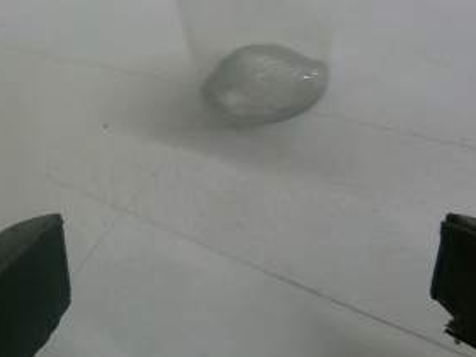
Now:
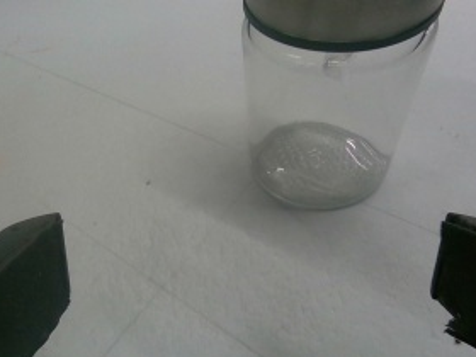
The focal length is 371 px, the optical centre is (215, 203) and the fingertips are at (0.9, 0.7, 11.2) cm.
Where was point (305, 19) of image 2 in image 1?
out of view
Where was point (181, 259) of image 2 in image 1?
[140, 184]
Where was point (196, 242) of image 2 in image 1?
[153, 168]
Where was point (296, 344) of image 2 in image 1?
[250, 236]
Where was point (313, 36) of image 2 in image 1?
out of view
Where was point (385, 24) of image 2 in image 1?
out of view
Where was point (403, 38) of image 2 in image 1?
out of view
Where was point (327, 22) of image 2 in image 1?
out of view
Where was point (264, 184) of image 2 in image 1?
[214, 109]
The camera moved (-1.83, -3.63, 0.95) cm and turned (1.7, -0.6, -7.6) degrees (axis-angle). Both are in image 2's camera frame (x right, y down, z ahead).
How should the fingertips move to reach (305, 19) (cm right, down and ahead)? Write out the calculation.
Same point in image 1: out of view, so can't triangulate
Estimated depth: about 12.2 cm
Right of the camera = (x - centre x) * depth / focal length = (305 - 215) * 12.2 / 371 = 3.0 cm
Down from the camera = (y - centre y) * depth / focal length = (19 - 203) * 12.2 / 371 = -6.1 cm
From the fingertips = (right, down, depth) - fingertips = (3.0, -6.1, 12.2) - (0.9, 0.7, 11.2) = (2.1, -6.8, 1.0) cm
Between the fingers? no
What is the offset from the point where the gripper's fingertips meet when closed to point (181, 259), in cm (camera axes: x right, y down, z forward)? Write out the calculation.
Same point in image 1: (140, 184)
Lens distortion: small
With the camera's turn undone = (140, 184) rotated by (-1.7, 0.6, 7.6) degrees = (147, 186)
Disparity in y = 186 - 259 = -73 px
Pixels from centre = 186 - 203 = -17 px
Depth = (focal length * move down - pixels from centre * move ahead) / disparity = (371 * (-3.63) - (-17) * 0.95) / (-73) = (-1346.73 - (-16.15)) / (-73) = -1330.58 / (-73) = 18.2 cm
Right of the camera = (x - centre x) * depth / focal length = (181 - 215) * 18.2 / 371 = -1.7 cm
Down from the camera = (y - centre y) * depth / focal length = (259 - 203) * 18.2 / 371 = 2.7 cm
From the fingertips = (right, down, depth) - fingertips = (-1.7, 2.7, 18.2) - (0.9, 0.7, 11.2) = (-2.6, 2.0, 7.0) cm
Between the fingers? no
